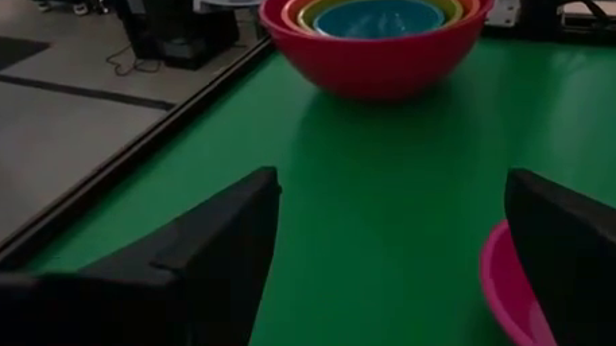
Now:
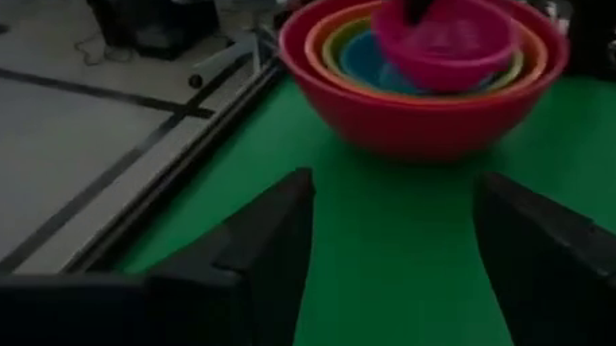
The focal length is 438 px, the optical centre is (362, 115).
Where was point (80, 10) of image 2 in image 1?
[113, 26]
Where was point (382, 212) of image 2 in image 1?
[341, 139]
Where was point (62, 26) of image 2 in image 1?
[96, 41]
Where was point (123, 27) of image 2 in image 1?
[150, 39]
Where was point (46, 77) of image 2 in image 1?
[81, 87]
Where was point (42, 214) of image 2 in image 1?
hidden
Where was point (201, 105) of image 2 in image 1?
hidden
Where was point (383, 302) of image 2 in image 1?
[332, 196]
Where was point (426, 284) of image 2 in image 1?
[368, 184]
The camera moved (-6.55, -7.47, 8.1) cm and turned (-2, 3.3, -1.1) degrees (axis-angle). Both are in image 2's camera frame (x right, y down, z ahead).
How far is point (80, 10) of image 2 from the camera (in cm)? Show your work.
In image 1: (113, 26)
Lens distortion: small
Without the rotation = (113, 26) rotated by (2, -3.3, 1.1) degrees = (78, 1)
Disparity in y = 1 - 10 = -9 px, too small to triangulate
Depth by eye: about 302.6 cm
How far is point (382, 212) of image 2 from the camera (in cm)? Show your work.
In image 1: (341, 139)
Lens distortion: small
Without the rotation = (341, 139) rotated by (2, -3.3, 1.1) degrees = (315, 123)
Disparity in y = 123 - 212 = -89 px
Pixels from centre = 123 - 115 = 8 px
Depth = (focal length * move down - pixels from centre * move ahead) / disparity = (438 * (-7.47) - 8 * 8.1) / (-89) = (-3271.86 - 64.8) / (-89) = -3336.66 / (-89) = 37.5 cm
